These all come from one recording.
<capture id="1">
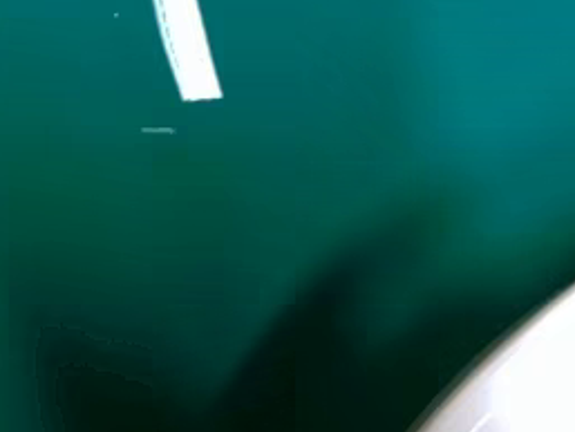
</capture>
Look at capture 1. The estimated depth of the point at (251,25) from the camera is 9.9 centimeters.
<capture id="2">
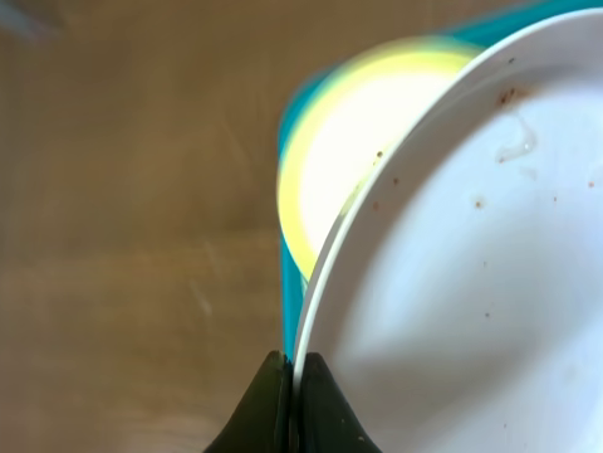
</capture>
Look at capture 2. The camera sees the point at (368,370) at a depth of 10.5 centimeters.
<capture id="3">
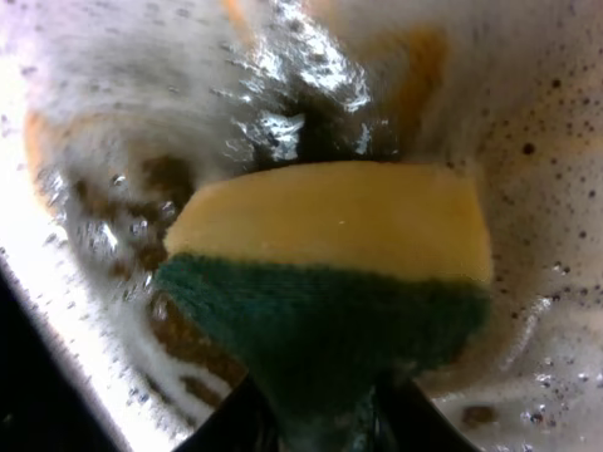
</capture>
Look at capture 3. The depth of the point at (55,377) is 10.3 centimeters.
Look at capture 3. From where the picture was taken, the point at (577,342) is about 8.0 centimeters away.
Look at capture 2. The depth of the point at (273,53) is 35.5 centimeters.
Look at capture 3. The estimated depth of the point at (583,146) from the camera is 6.7 centimeters.
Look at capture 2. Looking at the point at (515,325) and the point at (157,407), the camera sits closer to the point at (515,325).
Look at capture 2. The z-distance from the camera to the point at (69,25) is 53.3 centimeters.
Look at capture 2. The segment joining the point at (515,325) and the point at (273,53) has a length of 31.0 centimeters.
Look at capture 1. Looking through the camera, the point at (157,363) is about 10.0 centimeters away.
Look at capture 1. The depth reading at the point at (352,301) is 10.2 centimeters.
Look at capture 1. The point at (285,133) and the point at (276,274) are 1.9 centimeters apart.
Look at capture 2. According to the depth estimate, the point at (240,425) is 6.1 centimeters from the camera.
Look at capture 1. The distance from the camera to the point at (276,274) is 10.1 centimeters.
